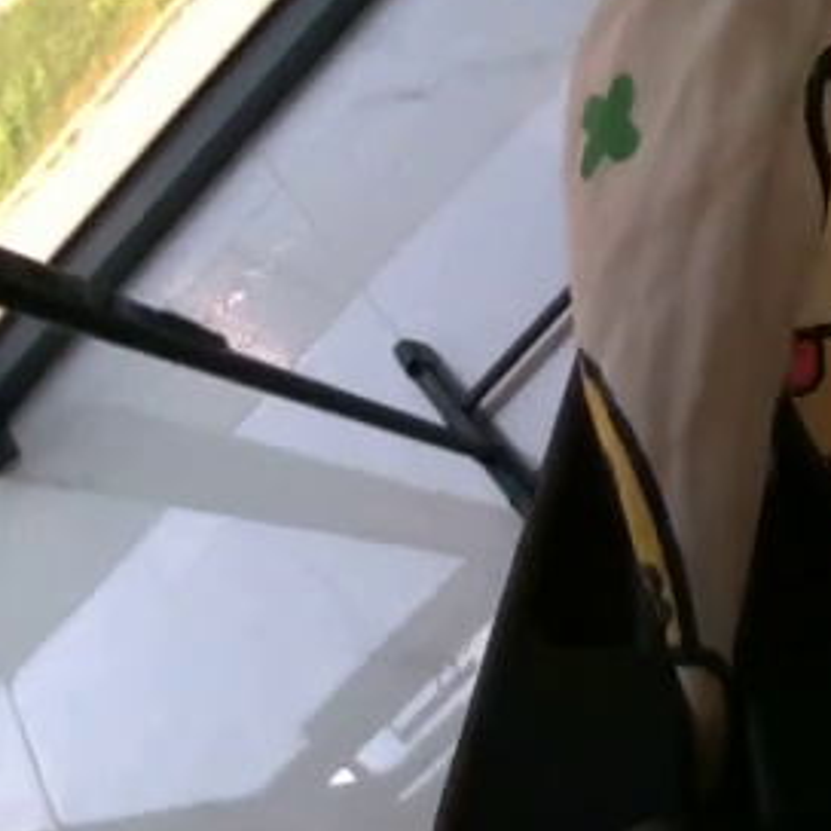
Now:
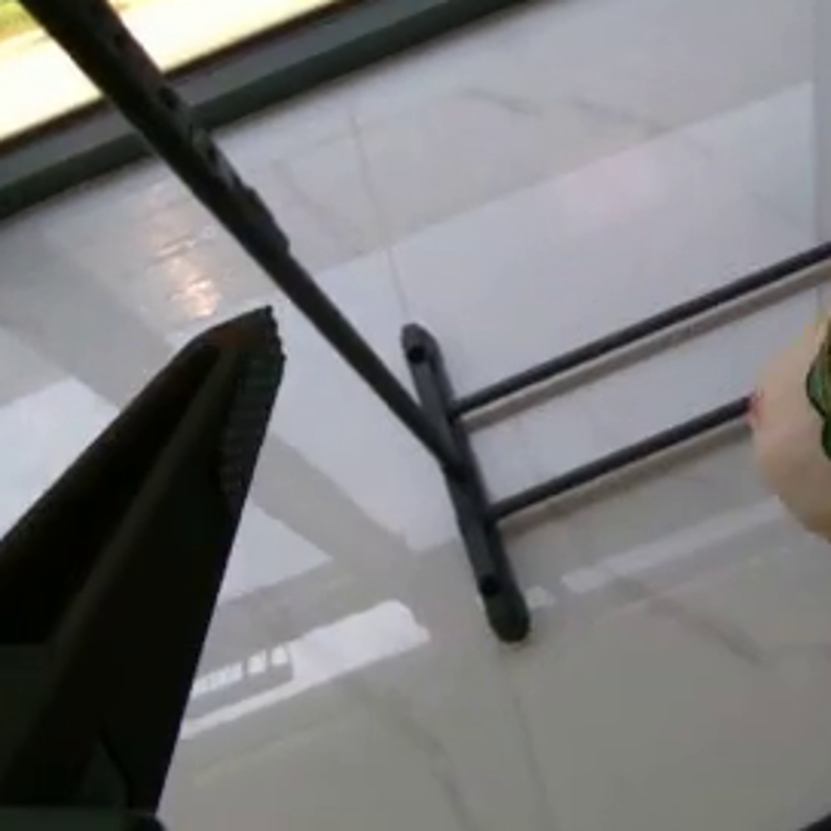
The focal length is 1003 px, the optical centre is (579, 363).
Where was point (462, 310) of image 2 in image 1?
[448, 309]
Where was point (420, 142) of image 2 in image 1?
[342, 168]
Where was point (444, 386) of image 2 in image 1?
[452, 384]
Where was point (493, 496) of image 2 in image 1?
[530, 460]
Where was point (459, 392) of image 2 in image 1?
[468, 383]
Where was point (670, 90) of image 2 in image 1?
[546, 15]
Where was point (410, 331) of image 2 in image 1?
[403, 348]
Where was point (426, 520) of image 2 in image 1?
[486, 513]
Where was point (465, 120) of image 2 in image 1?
[374, 130]
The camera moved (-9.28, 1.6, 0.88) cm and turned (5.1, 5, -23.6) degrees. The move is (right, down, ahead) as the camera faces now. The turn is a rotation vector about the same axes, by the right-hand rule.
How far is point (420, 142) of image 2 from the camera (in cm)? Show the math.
Same point in image 1: (342, 168)
Lens distortion: small
Without the rotation = (342, 168) rotated by (-5.1, -5, 23.6) degrees = (336, 158)
Disparity in x = 336 − 420 = -84 px
Pixels from centre = 336 − 579 = -243 px
Depth = (focal length × move right − pixels from centre × move ahead) ÷ disparity = (1003 × (-9.28) − (-243) × 0.88) ÷ (-84) = (-9307.84 − (-213.84)) ÷ (-84) = -9094 ÷ (-84) = 108.3 cm
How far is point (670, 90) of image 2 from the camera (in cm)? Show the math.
Same point in image 1: (546, 15)
Lens distortion: small
Without the rotation = (546, 15) rotated by (-5.1, -5, 23.6) degrees = (583, 108)
Disparity in x = 583 − 670 = -87 px
Pixels from centre = 583 − 579 = 4 px
Depth = (focal length × move right − pixels from centre × move ahead) ÷ disparity = (1003 × (-9.28) − 4 × 0.88) ÷ (-87) = (-9307.84 − 3.52) ÷ (-87) = -9311.36 ÷ (-87) = 107.0 cm
